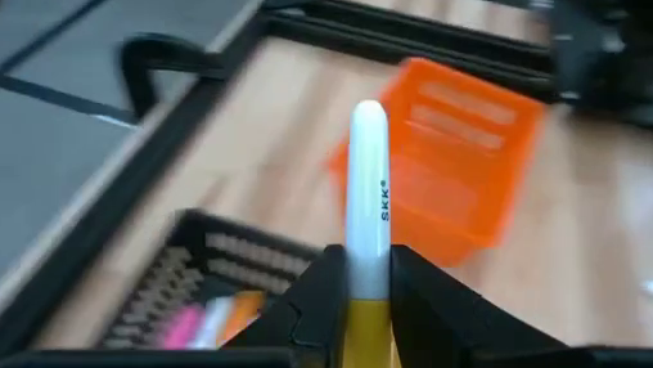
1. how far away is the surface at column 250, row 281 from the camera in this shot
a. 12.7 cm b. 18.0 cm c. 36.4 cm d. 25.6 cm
d
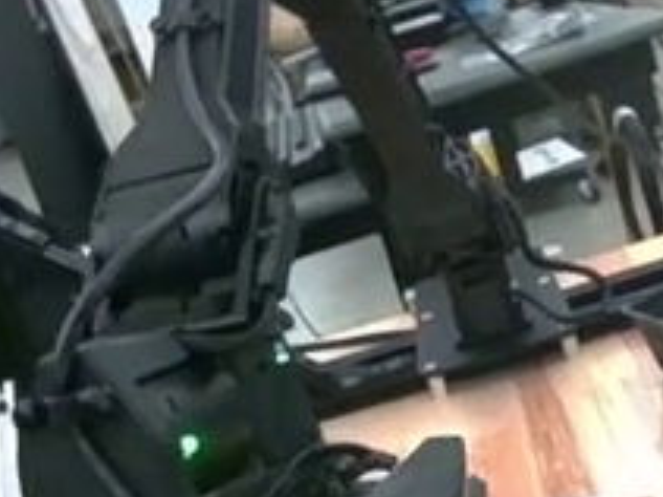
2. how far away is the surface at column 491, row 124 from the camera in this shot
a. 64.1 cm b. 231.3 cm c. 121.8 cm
c
